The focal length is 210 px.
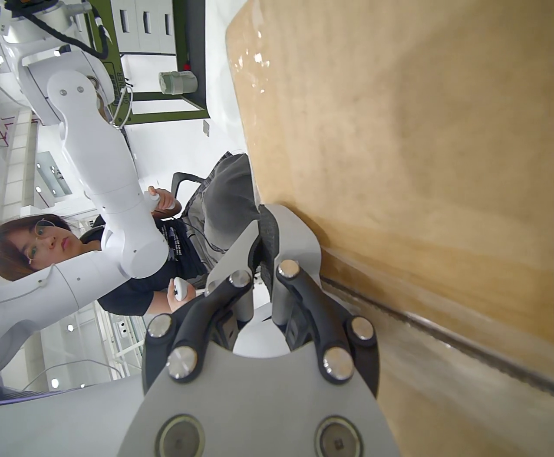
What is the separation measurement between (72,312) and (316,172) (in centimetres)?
46.2

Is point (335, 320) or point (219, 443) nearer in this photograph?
point (219, 443)

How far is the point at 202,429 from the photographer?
4.5 cm

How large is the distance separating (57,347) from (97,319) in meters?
0.688

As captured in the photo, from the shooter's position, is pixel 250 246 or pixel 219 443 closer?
pixel 219 443

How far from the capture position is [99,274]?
0.350 m

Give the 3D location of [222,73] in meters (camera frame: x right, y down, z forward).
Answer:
(-0.104, -0.291, 0.360)

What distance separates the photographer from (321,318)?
0.071m

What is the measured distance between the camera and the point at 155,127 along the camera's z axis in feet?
10.320

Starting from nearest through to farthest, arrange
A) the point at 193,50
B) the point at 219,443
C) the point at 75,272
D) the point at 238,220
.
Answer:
the point at 219,443, the point at 75,272, the point at 238,220, the point at 193,50

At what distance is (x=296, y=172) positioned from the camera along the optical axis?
4.54 inches

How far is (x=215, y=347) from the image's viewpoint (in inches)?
2.45

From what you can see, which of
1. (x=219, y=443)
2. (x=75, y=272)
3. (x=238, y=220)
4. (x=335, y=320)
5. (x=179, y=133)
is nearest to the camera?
(x=219, y=443)

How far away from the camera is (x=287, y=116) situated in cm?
10.7

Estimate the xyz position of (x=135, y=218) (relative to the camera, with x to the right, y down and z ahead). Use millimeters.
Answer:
(-262, -17, 362)

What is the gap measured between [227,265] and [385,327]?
0.078m

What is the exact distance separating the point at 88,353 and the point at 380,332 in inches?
195.95

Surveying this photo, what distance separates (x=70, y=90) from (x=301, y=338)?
35.2cm

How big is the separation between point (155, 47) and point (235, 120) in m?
1.478

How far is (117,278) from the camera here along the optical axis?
38.0 centimetres

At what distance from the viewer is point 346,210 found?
97 millimetres

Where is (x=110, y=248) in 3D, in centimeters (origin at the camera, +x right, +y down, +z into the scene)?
(-32.2, 3.9, 37.7)

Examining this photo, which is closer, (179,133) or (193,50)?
(193,50)
